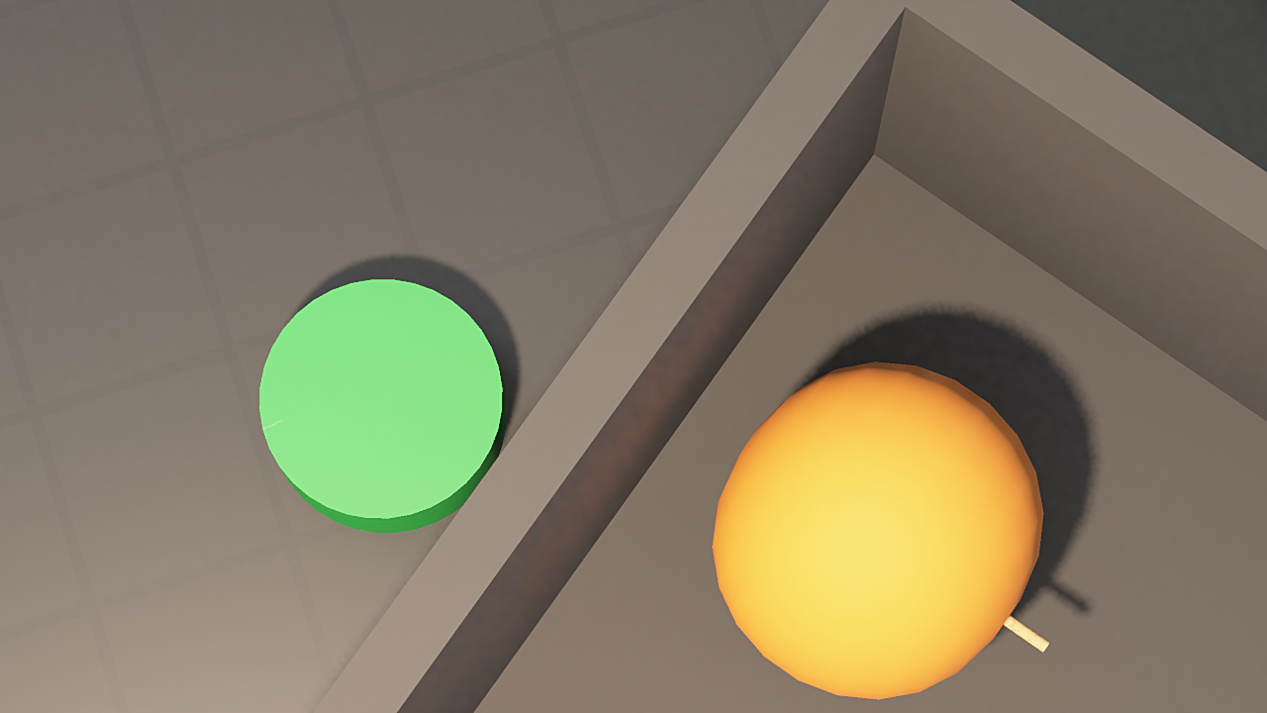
the cylinder at [383, 405] observed depth ... 0.825 m
the cylinder at [383, 405]–the spot at pixel [533, 395] distance ... 0.039 m
the spot at pixel [482, 459] range from camera ... 0.822 m
d(the spot at pixel [762, 242], the spot at pixel [1131, 243]) ... 0.079 m
